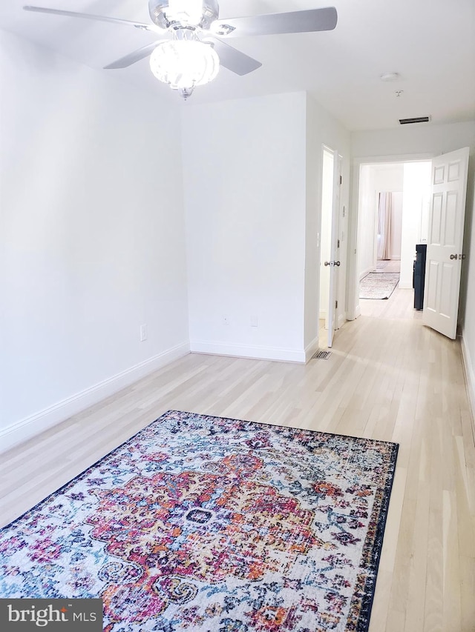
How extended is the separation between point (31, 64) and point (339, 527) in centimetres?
317

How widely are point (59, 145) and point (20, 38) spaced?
24.9 inches

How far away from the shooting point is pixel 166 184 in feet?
14.6

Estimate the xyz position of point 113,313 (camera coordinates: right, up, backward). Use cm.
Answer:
(-101, 2, -381)

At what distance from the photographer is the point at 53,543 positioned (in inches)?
80.2

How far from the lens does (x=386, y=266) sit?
1387 cm

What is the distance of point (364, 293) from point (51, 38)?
7025mm

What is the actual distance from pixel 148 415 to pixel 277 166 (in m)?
2.55

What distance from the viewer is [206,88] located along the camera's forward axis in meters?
3.95

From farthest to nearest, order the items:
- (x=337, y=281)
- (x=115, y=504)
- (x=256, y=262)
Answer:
(x=337, y=281), (x=256, y=262), (x=115, y=504)

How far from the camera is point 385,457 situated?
2729 millimetres

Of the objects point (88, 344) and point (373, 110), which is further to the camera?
point (373, 110)

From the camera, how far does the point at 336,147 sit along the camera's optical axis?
5.23 meters

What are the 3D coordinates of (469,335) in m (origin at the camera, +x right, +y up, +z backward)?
(2.16, -0.18, -4.33)

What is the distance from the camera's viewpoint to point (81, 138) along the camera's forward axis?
333 centimetres

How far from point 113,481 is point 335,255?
3384mm

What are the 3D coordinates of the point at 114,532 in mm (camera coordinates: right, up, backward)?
(-557, -983, -2109)

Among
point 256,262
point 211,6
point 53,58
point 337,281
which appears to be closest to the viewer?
point 211,6

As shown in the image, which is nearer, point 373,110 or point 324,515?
point 324,515

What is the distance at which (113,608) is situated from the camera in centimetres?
168

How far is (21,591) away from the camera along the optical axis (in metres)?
1.75

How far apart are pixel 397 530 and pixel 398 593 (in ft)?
1.26

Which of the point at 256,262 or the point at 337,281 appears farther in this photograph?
the point at 337,281
